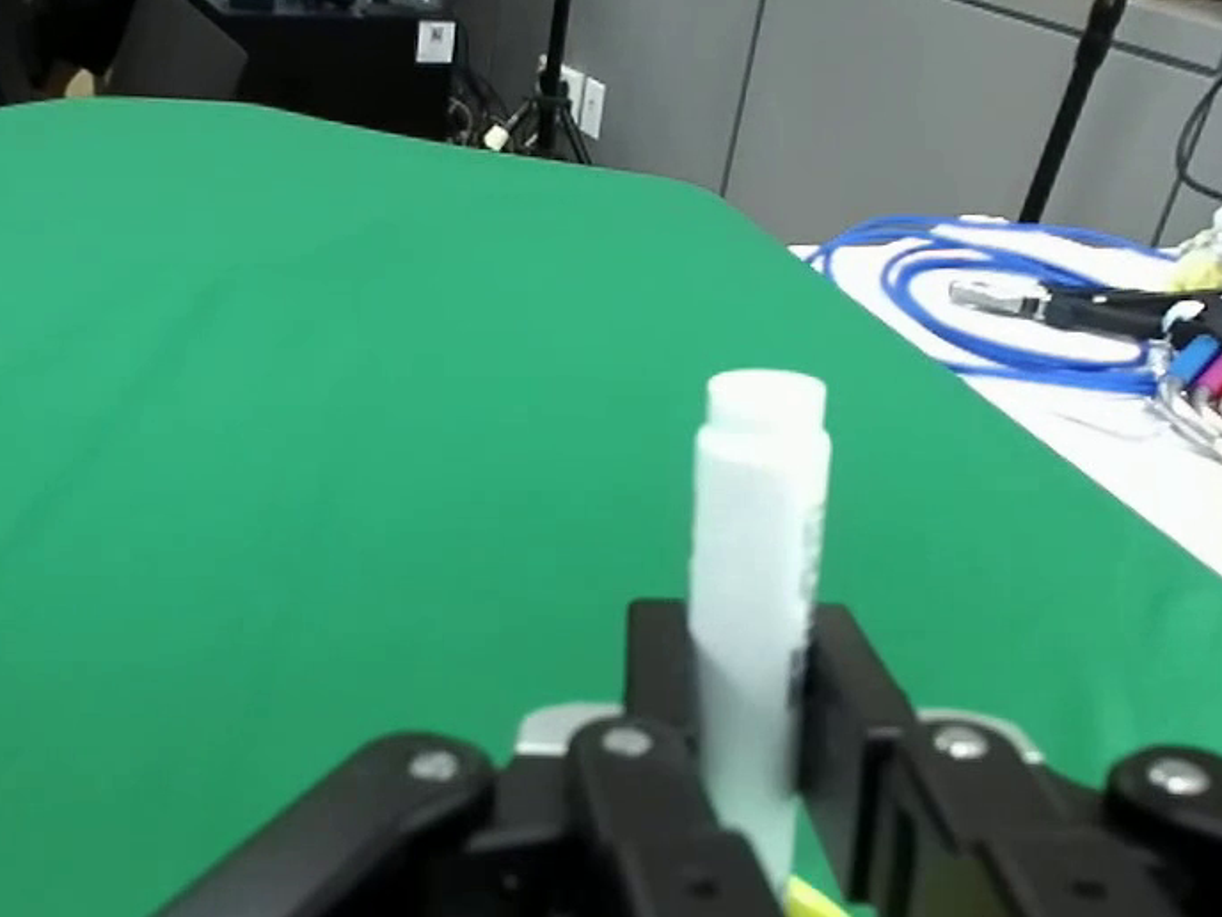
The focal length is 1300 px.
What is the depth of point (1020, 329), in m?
0.785
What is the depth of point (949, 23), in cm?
200.5
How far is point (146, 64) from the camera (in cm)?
261.4
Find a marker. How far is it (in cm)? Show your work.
Pixel: (757, 551)
Endpoints: (687, 625), (808, 636)
Size in the image = √((808 − 687)² + (636 − 625)²) = 121 px
Actual size ≈ 1.4 cm
Distance = focal length × actual size ÷ size in the image = 1300 × 1.4 ÷ 121 = 15.0 cm
